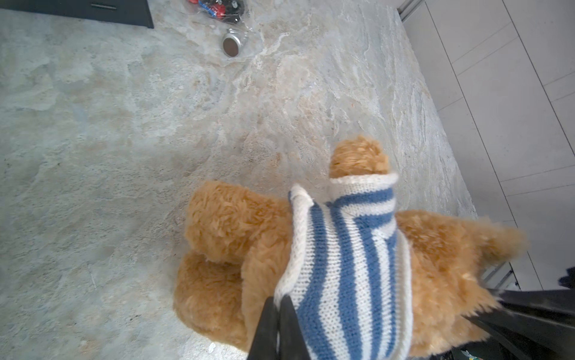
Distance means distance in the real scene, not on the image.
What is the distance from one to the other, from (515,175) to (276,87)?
63.0cm

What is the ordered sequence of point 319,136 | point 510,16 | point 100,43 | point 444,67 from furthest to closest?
point 444,67 → point 510,16 → point 319,136 → point 100,43

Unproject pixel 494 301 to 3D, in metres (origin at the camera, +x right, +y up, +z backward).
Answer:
(0.154, -0.072, -0.142)

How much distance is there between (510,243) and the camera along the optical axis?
0.155m

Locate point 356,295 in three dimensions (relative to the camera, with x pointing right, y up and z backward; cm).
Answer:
(4.2, -5.2, -10.7)

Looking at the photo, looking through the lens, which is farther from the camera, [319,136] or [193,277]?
[319,136]

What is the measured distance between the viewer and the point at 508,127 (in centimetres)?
49.6

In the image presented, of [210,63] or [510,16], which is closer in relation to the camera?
[210,63]

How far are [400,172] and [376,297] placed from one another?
0.394 meters

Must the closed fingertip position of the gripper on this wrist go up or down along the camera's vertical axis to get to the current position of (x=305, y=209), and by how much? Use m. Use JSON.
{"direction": "up", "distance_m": 0.041}

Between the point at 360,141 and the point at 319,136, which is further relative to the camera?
the point at 319,136

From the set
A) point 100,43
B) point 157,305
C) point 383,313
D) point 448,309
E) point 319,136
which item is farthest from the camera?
point 319,136

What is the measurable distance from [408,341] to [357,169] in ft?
0.328

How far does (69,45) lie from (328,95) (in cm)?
37.1

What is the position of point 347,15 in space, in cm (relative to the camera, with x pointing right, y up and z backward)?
(16.9, 39.7, -48.6)

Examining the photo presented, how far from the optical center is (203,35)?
30.4 centimetres

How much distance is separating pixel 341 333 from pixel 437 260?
103 millimetres

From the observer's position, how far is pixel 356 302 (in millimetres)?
106

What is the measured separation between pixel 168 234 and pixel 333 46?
466mm

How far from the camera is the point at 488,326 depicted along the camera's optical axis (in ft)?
0.489

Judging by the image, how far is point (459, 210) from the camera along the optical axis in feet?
1.640

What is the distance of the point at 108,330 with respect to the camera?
0.189 m

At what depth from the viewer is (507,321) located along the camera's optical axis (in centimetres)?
13.4

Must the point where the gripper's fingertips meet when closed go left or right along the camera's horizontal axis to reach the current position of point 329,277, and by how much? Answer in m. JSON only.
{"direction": "right", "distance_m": 0.027}

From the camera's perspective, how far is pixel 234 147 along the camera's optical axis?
11.19 inches

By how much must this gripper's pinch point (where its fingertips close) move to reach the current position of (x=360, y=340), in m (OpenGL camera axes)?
(0.044, -0.021, -0.010)

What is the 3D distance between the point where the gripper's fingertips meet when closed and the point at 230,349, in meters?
0.183
